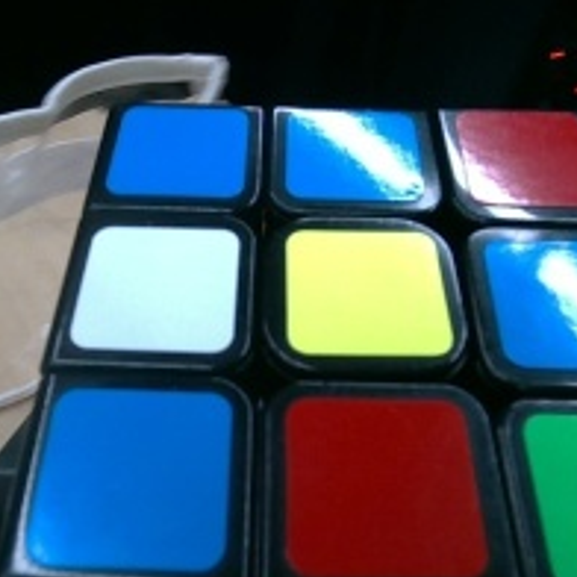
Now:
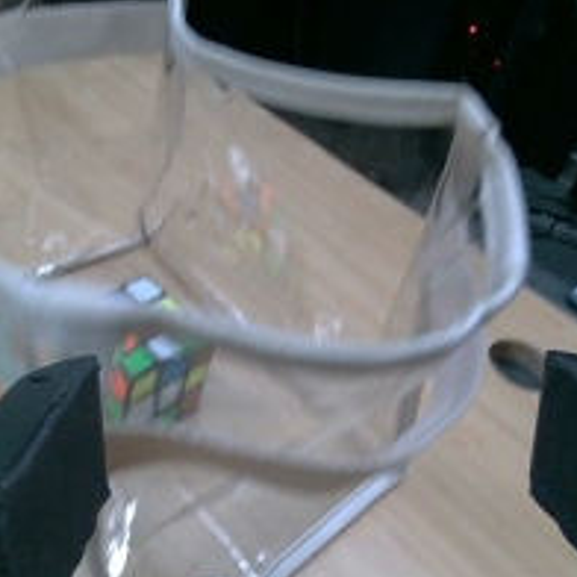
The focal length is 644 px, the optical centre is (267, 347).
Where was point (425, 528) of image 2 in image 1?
out of view
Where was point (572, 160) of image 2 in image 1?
out of view
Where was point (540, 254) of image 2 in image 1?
out of view
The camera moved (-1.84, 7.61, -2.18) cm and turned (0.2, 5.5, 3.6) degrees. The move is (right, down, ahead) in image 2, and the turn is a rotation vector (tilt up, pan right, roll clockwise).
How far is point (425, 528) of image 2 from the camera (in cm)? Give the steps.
Same point in image 1: out of view, so can't triangulate
Estimated depth ≈ 33.2 cm
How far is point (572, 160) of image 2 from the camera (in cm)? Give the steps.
Same point in image 1: out of view, so can't triangulate
Estimated depth ≈ 214.4 cm
